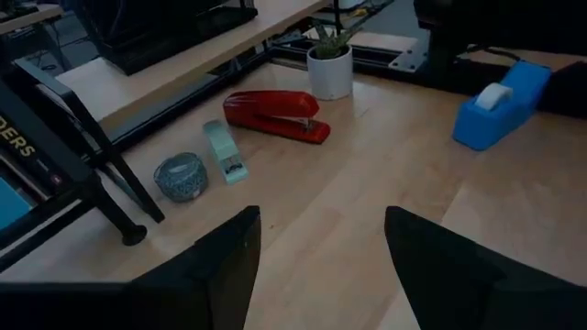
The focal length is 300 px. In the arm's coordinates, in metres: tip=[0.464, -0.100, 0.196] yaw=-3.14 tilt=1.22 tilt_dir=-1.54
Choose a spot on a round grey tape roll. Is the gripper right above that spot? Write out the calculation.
Round grey tape roll: at (180, 176)
Going straight down, the gripper lands: below the image
Offset right in the image ≈ -0.166 m
Offset up in the image ≈ 0.200 m
Image right, in the arm's axes = (cos(yaw), sin(yaw)) = (cos(-3.14), sin(-3.14)) = (-1.000, -0.002)
Image up, in the arm's axes = (-sin(yaw), cos(yaw)) = (0.002, -1.000)
Move = offset right × image right + offset up × image up = -0.166 × (-1.000, -0.002) + 0.200 × (0.002, -1.000) = (0.166, -0.200) m
Goal = tip + move = (0.464, -0.100) + (0.166, -0.200) = (0.630, -0.300) m
Length of the move = √(0.166² + (-0.200)²) = 0.260 m
Lined up (within 0.02 m)? 0.260 ≥ 0.02, so no
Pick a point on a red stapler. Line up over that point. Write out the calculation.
Red stapler: at (278, 114)
Going straight down, the gripper lands: below the image
Offset right in the image ≈ -0.048 m
Offset up in the image ≈ 0.310 m
Image right, in the arm's axes = (cos(yaw), sin(yaw)) = (cos(-3.14), sin(-3.14)) = (-1.000, -0.002)
Image up, in the arm's axes = (-sin(yaw), cos(yaw)) = (0.002, -1.000)
Move = offset right × image right + offset up × image up = -0.048 × (-1.000, -0.002) + 0.310 × (0.002, -1.000) = (0.049, -0.310) m
Goal = tip + move = (0.464, -0.100) + (0.049, -0.310) = (0.513, -0.410) m
Length of the move = √(0.049² + (-0.310)²) = 0.314 m
Lined up already (within 0.02 m)? 0.314 ≥ 0.02, so no
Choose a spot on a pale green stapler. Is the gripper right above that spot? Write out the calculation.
Pale green stapler: at (226, 153)
Going straight down, the gripper lands: below the image
Offset right in the image ≈ -0.112 m
Offset up in the image ≈ 0.229 m
Image right, in the arm's axes = (cos(yaw), sin(yaw)) = (cos(-3.14), sin(-3.14)) = (-1.000, -0.002)
Image up, in the arm's axes = (-sin(yaw), cos(yaw)) = (0.002, -1.000)
Move = offset right × image right + offset up × image up = -0.112 × (-1.000, -0.002) + 0.229 × (0.002, -1.000) = (0.112, -0.229) m
Goal = tip + move = (0.464, -0.100) + (0.112, -0.229) = (0.576, -0.329) m
Length of the move = √(0.112² + (-0.229)²) = 0.255 m
Lined up (within 0.02 m)? 0.255 ≥ 0.02, so no
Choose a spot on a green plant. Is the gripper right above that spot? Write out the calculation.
Green plant: at (331, 67)
Going straight down, the gripper lands: below the image
Offset right in the image ≈ 0.037 m
Offset up in the image ≈ 0.388 m
Image right, in the arm's axes = (cos(yaw), sin(yaw)) = (cos(-3.14), sin(-3.14)) = (-1.000, -0.002)
Image up, in the arm's axes = (-sin(yaw), cos(yaw)) = (0.002, -1.000)
Move = offset right × image right + offset up × image up = 0.037 × (-1.000, -0.002) + 0.388 × (0.002, -1.000) = (-0.036, -0.388) m
Goal = tip + move = (0.464, -0.100) + (-0.036, -0.388) = (0.428, -0.488) m
Length of the move = √((-0.036)² + (-0.388)²) = 0.390 m
Lined up (within 0.02 m)? 0.390 ≥ 0.02, so no
